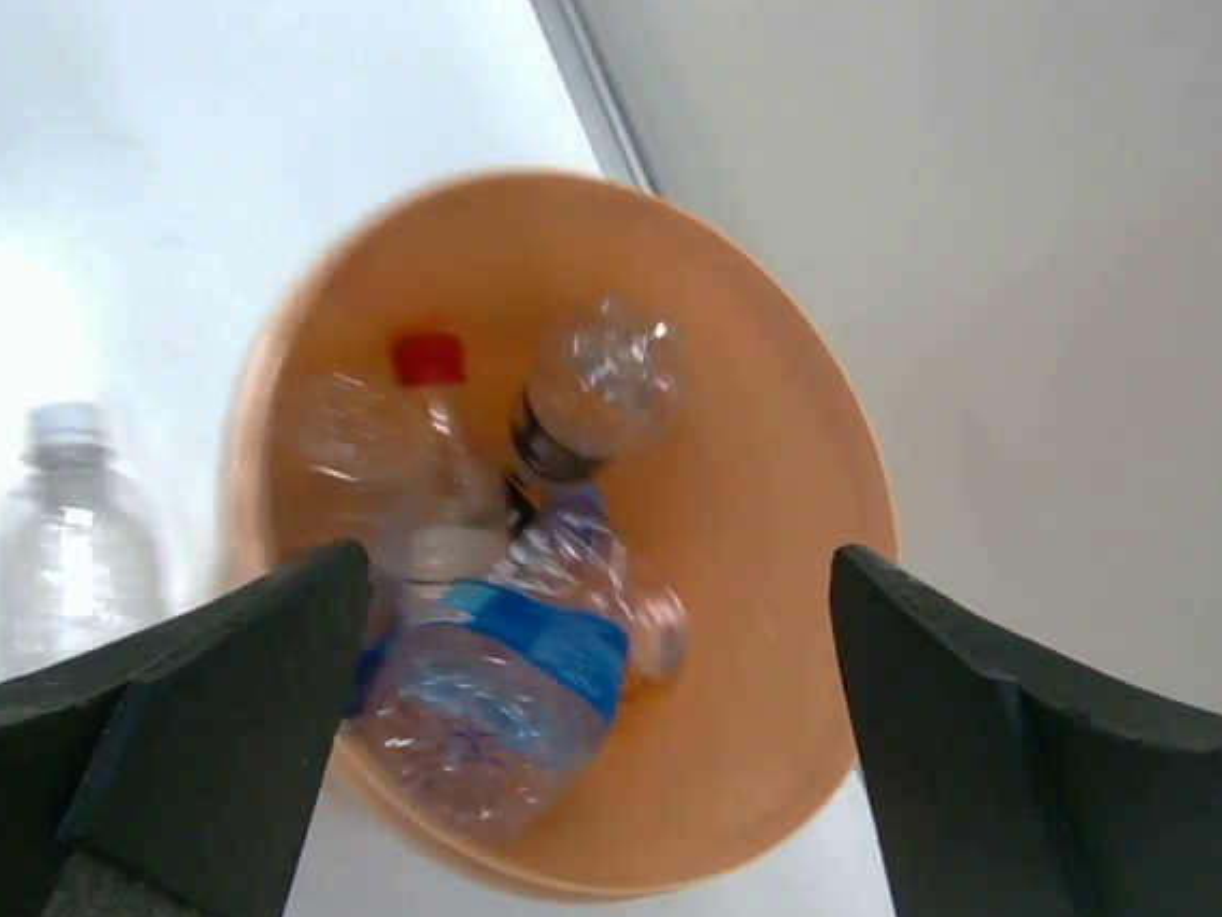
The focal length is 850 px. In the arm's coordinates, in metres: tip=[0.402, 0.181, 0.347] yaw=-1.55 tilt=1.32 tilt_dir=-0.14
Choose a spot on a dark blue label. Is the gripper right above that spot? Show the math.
Dark blue label: at (577, 649)
Going straight down, the gripper lands at: (250, 714)
Error right in the picture ≈ 0.082 m
Error up in the picture ≈ 0.015 m
Picture right, in the arm's axes = (cos(yaw), sin(yaw)) = (cos(-1.55), sin(-1.55)) = (0.021, -1.000)
Picture up, in the arm's axes = (-sin(yaw), cos(yaw)) = (1.000, 0.021)
Move = error right × picture right + error up × picture up = 0.082 × (0.021, -1.000) + 0.015 × (1.000, 0.021) = (0.017, -0.082) m
Target = tip + move = (0.402, 0.181) + (0.017, -0.082) = (0.419, 0.099) m
Distance to move = √(0.017² + (-0.082)²) = 0.084 m
Lined up (within 0.02 m)? 0.084 ≥ 0.02, so no
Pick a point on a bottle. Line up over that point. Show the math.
Bottle: at (76, 567)
Going straight down, the gripper lands at: (250, 714)
Error right in the picture ≈ -0.087 m
Error up in the picture ≈ 0.060 m
Picture right, in the arm's axes = (cos(yaw), sin(yaw)) = (cos(-1.55), sin(-1.55)) = (0.021, -1.000)
Picture up, in the arm's axes = (-sin(yaw), cos(yaw)) = (1.000, 0.021)
Move = error right × picture right + error up × picture up = -0.087 × (0.021, -1.000) + 0.060 × (1.000, 0.021) = (0.058, 0.088) m
Target = tip + move = (0.402, 0.181) + (0.058, 0.088) = (0.460, 0.269) m
Distance to move = √(0.058² + 0.088²) = 0.105 m
Lined up to begin with (within 0.02 m)? 0.105 ≥ 0.02, so no
